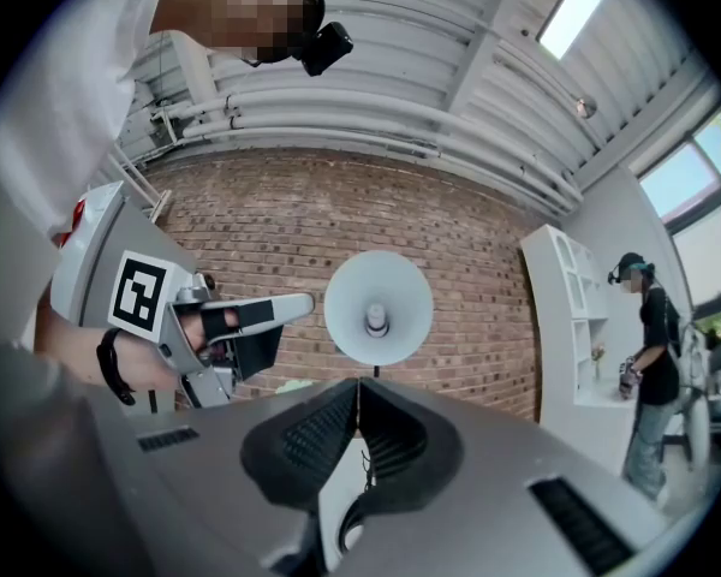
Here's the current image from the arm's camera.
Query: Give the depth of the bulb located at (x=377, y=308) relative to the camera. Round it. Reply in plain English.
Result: 0.27 meters.
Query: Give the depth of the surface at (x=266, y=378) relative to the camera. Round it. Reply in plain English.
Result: 0.71 meters.
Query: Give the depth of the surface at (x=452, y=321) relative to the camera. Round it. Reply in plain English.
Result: 0.92 meters.
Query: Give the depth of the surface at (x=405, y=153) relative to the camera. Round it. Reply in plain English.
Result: 1.27 meters.
